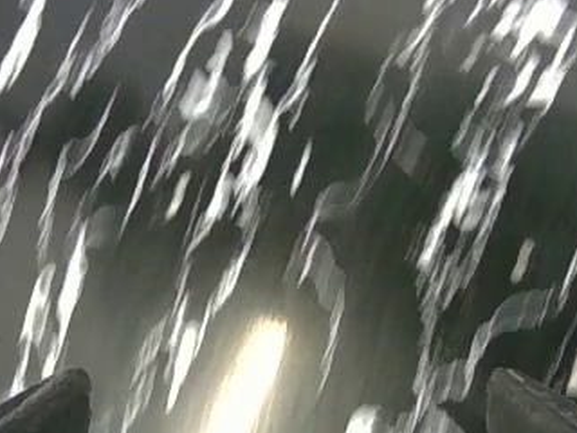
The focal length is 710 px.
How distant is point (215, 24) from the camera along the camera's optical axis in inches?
13.45

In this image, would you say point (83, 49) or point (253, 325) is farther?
point (83, 49)

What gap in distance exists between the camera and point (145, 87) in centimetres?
34.4

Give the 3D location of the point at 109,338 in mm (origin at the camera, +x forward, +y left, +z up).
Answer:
(321, 82, -56)

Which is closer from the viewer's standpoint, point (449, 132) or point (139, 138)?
point (449, 132)

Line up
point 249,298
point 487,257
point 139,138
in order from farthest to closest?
point 139,138
point 249,298
point 487,257

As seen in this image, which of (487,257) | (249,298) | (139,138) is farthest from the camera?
(139,138)

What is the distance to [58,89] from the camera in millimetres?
357

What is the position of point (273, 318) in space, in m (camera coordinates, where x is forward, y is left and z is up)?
(0.303, 0.007, -0.044)

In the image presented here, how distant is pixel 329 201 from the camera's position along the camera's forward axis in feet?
1.01

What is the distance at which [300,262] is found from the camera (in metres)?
0.30

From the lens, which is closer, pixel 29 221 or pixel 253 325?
pixel 253 325

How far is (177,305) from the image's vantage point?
316mm

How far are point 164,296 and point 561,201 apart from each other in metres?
0.17

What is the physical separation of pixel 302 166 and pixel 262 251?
41mm

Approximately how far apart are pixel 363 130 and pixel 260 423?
0.437ft

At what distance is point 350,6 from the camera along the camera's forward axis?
325 mm

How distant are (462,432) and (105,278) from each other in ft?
0.57

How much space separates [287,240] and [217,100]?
7.5 cm

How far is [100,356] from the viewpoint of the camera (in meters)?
0.32

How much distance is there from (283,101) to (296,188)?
0.133ft

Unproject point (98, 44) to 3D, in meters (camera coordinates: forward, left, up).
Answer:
(0.357, 0.093, 0.083)

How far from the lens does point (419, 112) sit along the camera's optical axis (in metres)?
0.31
